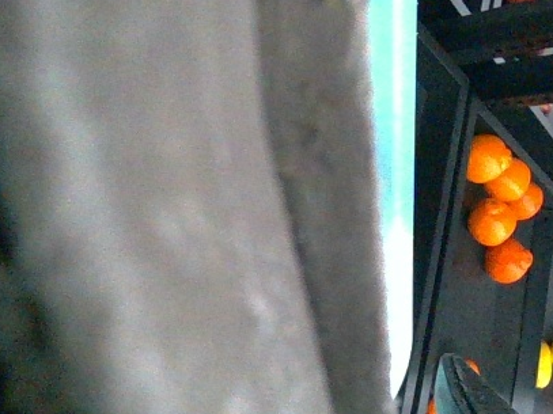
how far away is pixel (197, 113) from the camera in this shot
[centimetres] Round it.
6 centimetres
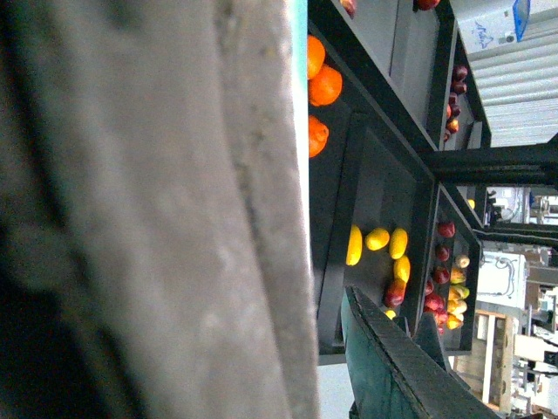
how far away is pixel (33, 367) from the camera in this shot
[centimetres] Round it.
5 centimetres
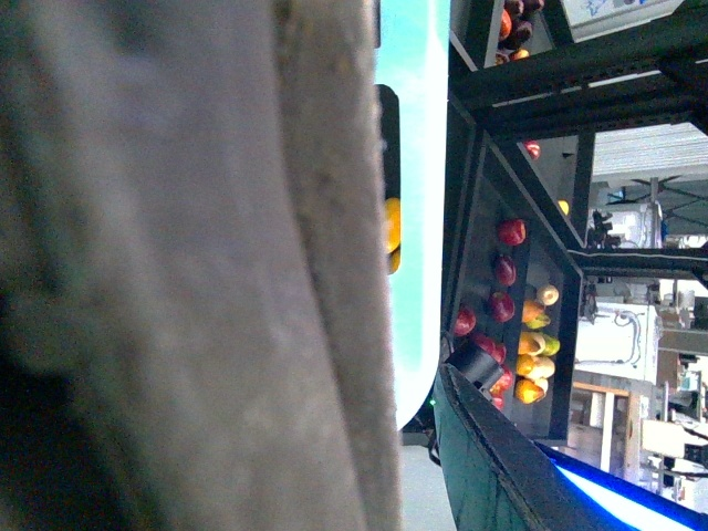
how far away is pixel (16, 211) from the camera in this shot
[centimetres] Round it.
6 centimetres
